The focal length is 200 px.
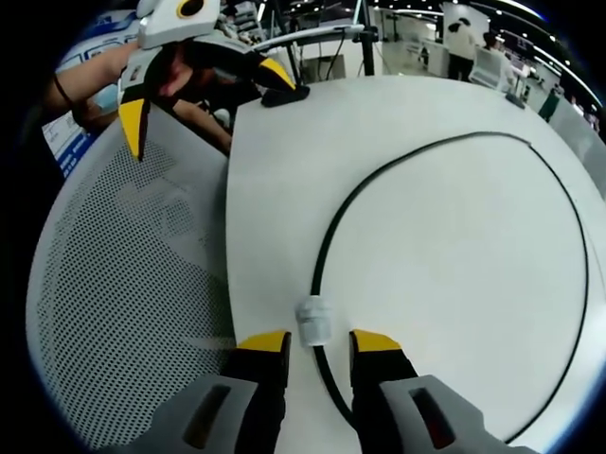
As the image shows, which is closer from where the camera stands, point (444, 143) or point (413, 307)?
point (413, 307)

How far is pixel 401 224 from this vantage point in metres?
0.160

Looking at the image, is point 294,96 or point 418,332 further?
point 294,96

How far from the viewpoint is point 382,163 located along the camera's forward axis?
0.201 m

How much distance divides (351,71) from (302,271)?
6.381 feet

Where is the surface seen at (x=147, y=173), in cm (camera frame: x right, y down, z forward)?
(-17.5, -6.6, 15.1)

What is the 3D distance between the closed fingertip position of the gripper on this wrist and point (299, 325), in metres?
0.015

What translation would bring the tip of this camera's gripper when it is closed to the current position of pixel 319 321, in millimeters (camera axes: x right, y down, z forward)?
(1, -4, 0)

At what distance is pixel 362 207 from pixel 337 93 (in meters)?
0.302

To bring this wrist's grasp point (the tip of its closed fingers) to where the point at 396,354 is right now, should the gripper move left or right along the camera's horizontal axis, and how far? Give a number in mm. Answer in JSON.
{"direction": "right", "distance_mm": 34}

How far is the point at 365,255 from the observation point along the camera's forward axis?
0.152 meters

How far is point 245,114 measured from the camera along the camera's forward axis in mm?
340

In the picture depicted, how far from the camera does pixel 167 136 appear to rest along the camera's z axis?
181 millimetres

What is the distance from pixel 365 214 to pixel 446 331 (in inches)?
4.72

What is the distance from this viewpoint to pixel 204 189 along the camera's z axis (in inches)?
8.57

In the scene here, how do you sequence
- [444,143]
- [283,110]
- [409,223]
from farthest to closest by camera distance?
[283,110], [444,143], [409,223]

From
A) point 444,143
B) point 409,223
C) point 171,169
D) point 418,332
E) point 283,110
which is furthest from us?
point 283,110

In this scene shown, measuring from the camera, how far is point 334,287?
0.144 m

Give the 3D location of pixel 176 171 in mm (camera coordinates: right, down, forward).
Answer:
(-160, -75, 188)

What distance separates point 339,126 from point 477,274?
250mm

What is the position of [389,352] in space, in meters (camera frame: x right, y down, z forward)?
(0.035, 0.054, 0.075)

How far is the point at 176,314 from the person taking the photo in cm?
13.7

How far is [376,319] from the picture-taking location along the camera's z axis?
12.6cm

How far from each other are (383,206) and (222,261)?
167mm

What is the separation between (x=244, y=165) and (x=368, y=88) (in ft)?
1.044

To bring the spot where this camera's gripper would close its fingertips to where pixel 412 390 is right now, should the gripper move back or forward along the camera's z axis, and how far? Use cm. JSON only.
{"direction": "back", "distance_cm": 8.0}

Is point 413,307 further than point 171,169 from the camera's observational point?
No
